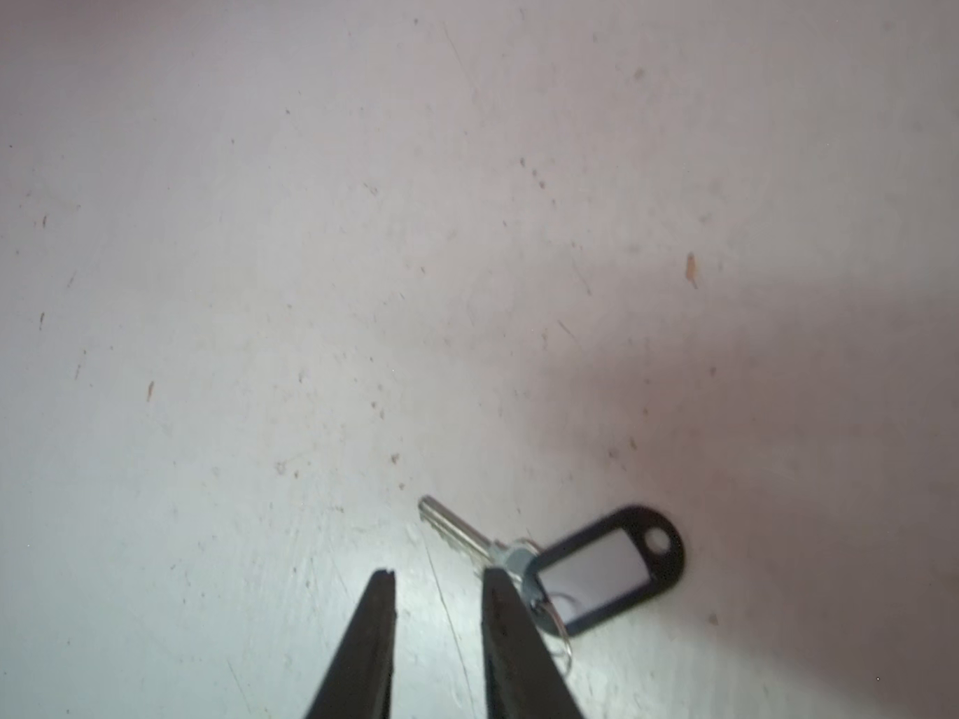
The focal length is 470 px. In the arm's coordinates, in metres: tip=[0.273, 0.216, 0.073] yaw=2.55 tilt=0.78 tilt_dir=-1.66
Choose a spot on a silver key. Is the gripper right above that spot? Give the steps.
Silver key: pixel (460, 540)
Going straight down, the gripper lands at: (521, 537)
Error right in the picture ≈ -0.021 m
Error up in the picture ≈ -0.002 m
Picture right, in the arm's axes = (cos(yaw), sin(yaw)) = (cos(2.55), sin(2.55)) = (-0.830, 0.558)
Picture up, in the arm's axes = (-sin(yaw), cos(yaw)) = (-0.558, -0.830)
Move = error right × picture right + error up × picture up = -0.021 × (-0.830, 0.558) + (-0.002) × (-0.558, -0.830) = (0.019, -0.010) m
New position = tip + move = (0.273, 0.216) + (0.019, -0.010) = (0.292, 0.206) m
Length of the move = √(0.019² + (-0.010)²) = 0.021 m
Lined up (within 0.02 m)? 0.021 ≥ 0.02, so no
